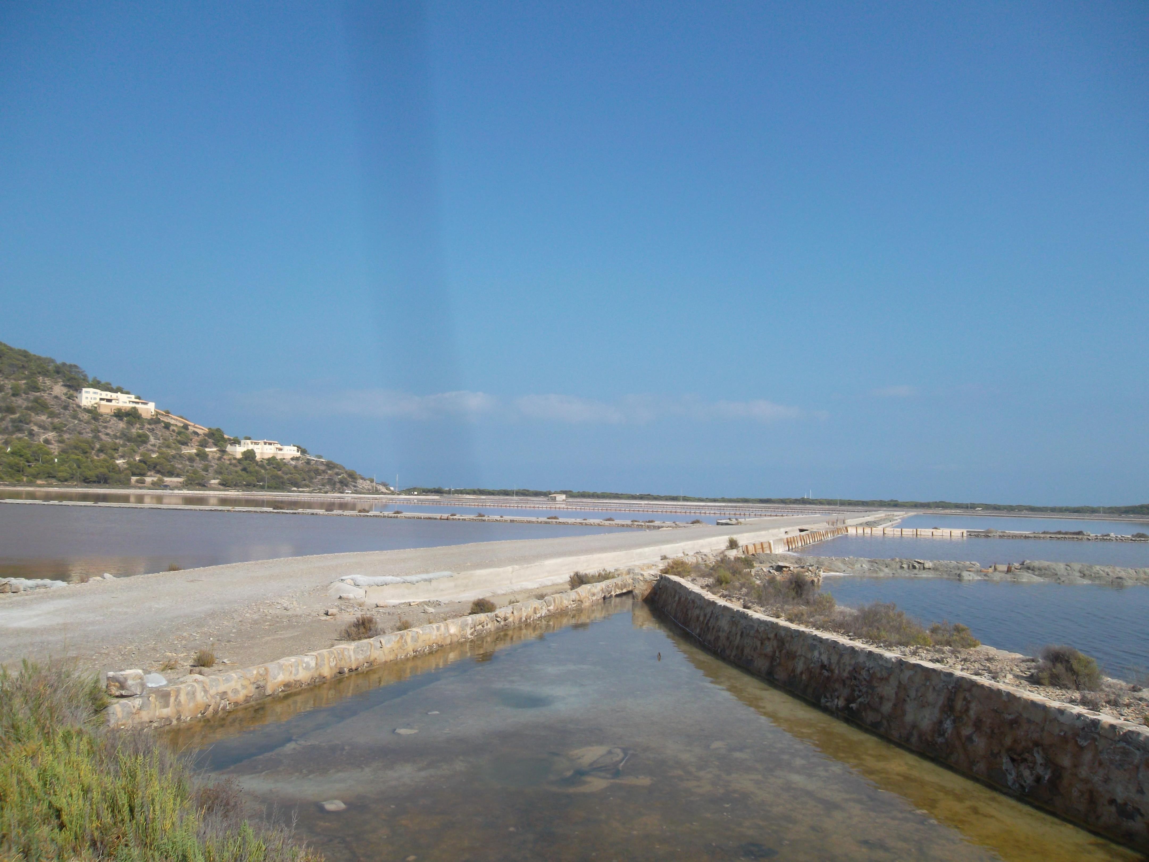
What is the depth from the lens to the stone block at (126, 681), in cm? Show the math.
Edge pixels: (106, 683), (146, 683)
Physical span across the view ≈ 39.2 cm
Span in the image = 146 - 106 = 40 px
Focal length ≈ 690 px
Distance = focal length * physical span / span in the image = 690 * 39.2 / 40 = 676.2 cm
